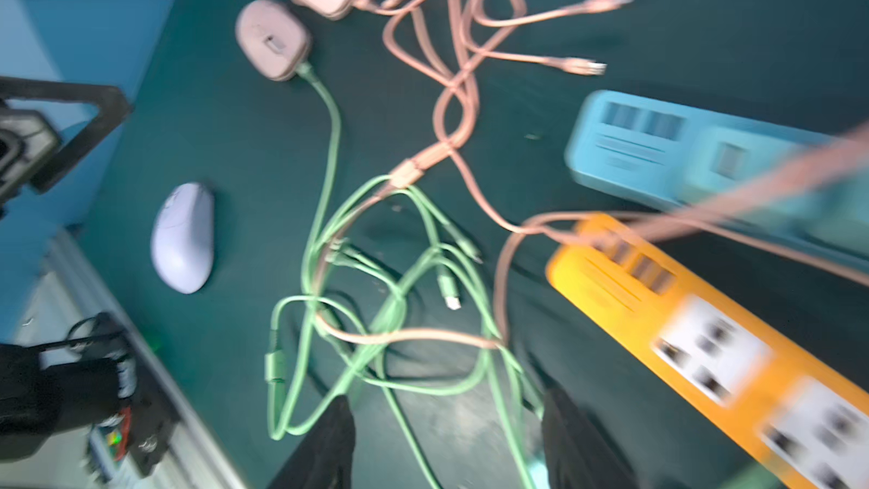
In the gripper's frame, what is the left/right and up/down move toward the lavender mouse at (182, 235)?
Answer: The gripper should go 271 mm left and 102 mm down.
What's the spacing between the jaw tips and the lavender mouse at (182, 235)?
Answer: Looks like 392 mm.
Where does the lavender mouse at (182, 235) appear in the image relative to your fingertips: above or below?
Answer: In the image, the lavender mouse at (182, 235) is above the fingertips.
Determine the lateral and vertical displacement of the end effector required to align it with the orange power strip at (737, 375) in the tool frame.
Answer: It's 137 mm right and 51 mm down.
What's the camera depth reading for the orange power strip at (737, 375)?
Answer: Looks like 169 mm.
